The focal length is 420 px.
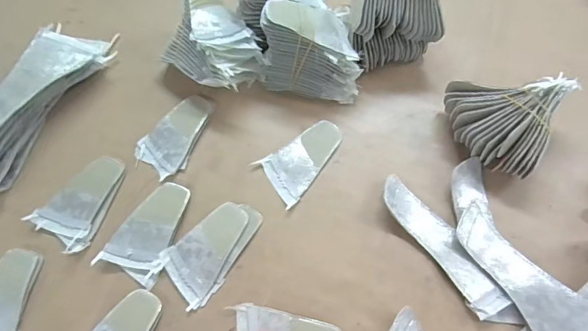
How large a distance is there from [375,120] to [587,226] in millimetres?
235

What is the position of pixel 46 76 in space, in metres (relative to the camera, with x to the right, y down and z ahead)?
(-0.257, -0.091, 0.477)

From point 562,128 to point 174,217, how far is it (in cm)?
42.0

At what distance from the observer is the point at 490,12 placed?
0.501 m

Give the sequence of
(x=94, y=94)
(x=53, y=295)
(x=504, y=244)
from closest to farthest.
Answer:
1. (x=504, y=244)
2. (x=53, y=295)
3. (x=94, y=94)

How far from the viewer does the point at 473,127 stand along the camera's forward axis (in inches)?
15.82

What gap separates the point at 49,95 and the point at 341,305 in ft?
1.247

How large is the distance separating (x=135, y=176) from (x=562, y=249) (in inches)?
17.08

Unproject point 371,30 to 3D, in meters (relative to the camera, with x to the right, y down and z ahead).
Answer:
(0.080, -0.135, 0.434)

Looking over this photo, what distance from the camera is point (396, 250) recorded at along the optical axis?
0.395 m

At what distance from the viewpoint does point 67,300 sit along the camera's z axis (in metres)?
0.415

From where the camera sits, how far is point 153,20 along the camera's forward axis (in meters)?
0.547

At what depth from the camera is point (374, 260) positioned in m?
0.395

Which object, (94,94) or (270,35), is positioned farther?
(94,94)

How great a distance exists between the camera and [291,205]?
1.404 feet

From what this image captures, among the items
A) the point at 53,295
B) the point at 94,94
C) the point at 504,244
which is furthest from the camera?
the point at 94,94

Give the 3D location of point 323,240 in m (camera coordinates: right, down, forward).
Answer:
(0.030, 0.074, 0.409)

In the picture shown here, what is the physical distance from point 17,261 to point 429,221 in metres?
0.398

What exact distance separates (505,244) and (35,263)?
0.451 m

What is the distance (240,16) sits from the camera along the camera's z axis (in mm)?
470

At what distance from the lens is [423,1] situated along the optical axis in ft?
1.392

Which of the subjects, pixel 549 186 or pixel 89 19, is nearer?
pixel 549 186

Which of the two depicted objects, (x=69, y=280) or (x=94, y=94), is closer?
(x=69, y=280)
